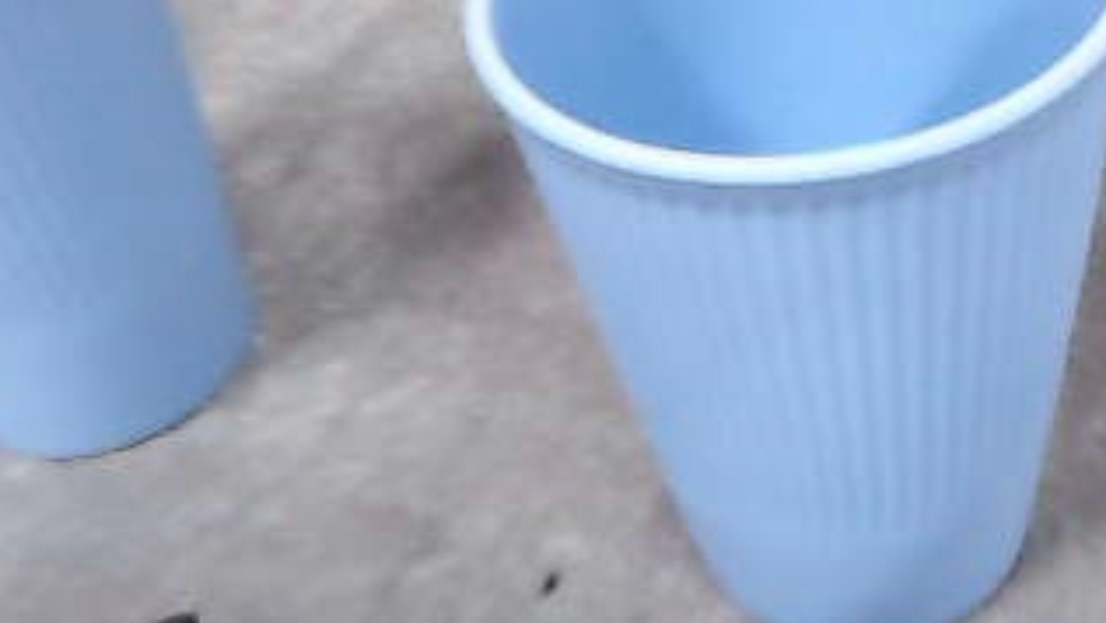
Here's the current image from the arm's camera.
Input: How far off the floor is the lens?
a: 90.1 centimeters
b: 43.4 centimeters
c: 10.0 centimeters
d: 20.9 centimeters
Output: d
